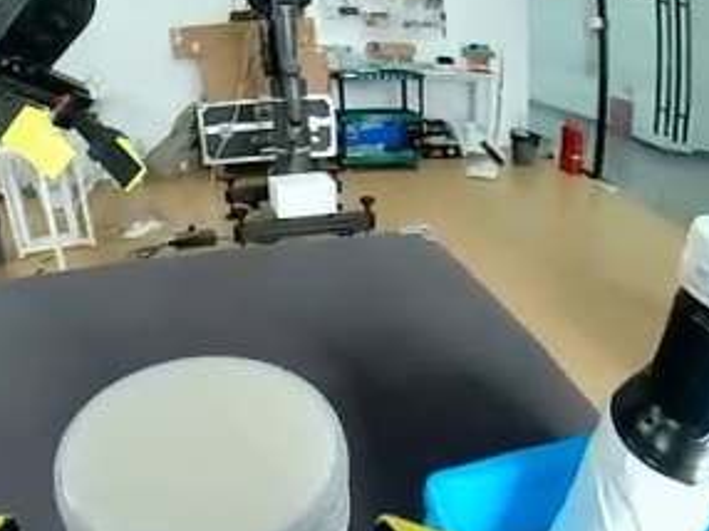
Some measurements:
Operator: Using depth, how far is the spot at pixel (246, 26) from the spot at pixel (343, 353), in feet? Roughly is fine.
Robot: 12
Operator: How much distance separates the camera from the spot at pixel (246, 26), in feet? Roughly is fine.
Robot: 12
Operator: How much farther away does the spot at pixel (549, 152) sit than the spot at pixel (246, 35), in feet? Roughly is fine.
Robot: 3
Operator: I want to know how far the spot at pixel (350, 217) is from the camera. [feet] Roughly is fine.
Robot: 8
